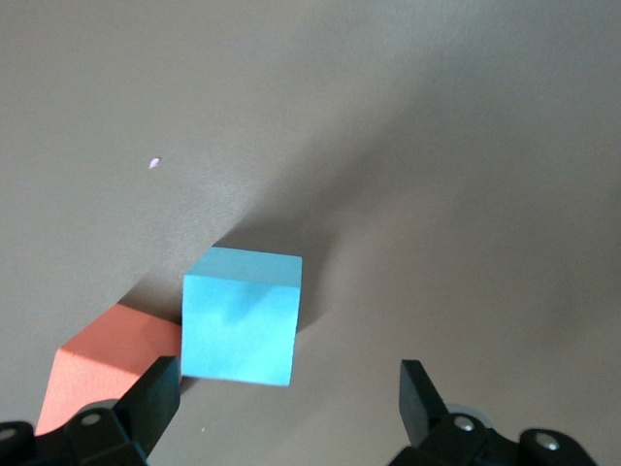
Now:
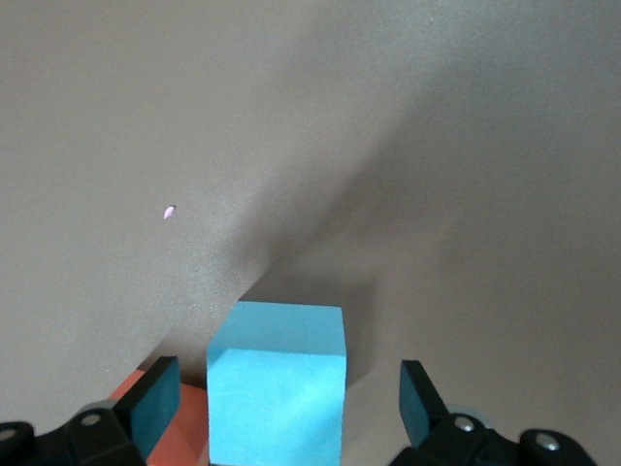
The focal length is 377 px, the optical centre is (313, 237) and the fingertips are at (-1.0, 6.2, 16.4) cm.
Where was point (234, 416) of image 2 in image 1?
[204, 334]
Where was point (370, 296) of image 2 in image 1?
[329, 250]
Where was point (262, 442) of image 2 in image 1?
[226, 357]
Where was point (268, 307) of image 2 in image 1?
[238, 253]
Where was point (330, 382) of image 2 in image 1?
[285, 310]
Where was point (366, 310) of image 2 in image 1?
[324, 261]
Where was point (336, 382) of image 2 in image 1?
[290, 310]
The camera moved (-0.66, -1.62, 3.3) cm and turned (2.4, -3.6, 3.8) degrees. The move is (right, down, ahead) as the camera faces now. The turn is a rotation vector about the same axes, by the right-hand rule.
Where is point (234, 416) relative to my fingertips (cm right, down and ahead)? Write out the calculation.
Same point in image 1: (204, 334)
Lens distortion: small
Corrected for the turn = (204, 334) rotated by (-2.4, 3.6, -3.8) degrees = (235, 356)
Shift in y = 356 - 416 = -60 px
Pixels from centre = 356 - 237 = 119 px
Depth = (focal length × move down - pixels from centre × move ahead) / shift = (377 × (-1.62) - 119 × 3.3) / (-60) = (-610.74 - 392.7) / (-60) = -1003.44 / (-60) = 16.7 cm
Right of the camera = (x - centre x) × depth / focal length = (234 - 313) × 16.7 / 377 = -3.5 cm
Down from the camera = (y - centre y) × depth / focal length = (416 - 237) × 16.7 / 377 = 7.9 cm
Offset = (right, down, depth) - fingertips = (-3.5, 7.9, 16.7) - (-1.0, 6.2, 16.4) = (-2.5, 1.7, 0.3) cm
Would the fingertips close on that exact spot? maybe
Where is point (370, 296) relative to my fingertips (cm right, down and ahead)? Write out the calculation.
Same point in image 1: (329, 250)
Lens distortion: small
Corrected for the turn = (329, 250) rotated by (-2.4, 3.6, -3.8) degrees = (354, 264)
Shift in y = 264 - 296 = -32 px
Pixels from centre = 264 - 237 = 27 px
Depth = (focal length × move down - pixels from centre × move ahead) / shift = (377 × (-1.62) - 27 × 3.3) / (-32) = (-610.74 - 89.1) / (-32) = -699.84 / (-32) = 21.9 cm
Right of the camera = (x - centre x) × depth / focal length = (370 - 313) × 21.9 / 377 = 3.3 cm
Down from the camera = (y - centre y) × depth / focal length = (296 - 237) × 21.9 / 377 = 3.4 cm
Offset = (right, down, depth) - fingertips = (3.3, 3.4, 21.9) - (-1.0, 6.2, 16.4) = (4.3, -2.8, 5.5) cm
Would the fingertips close on that exact spot? no
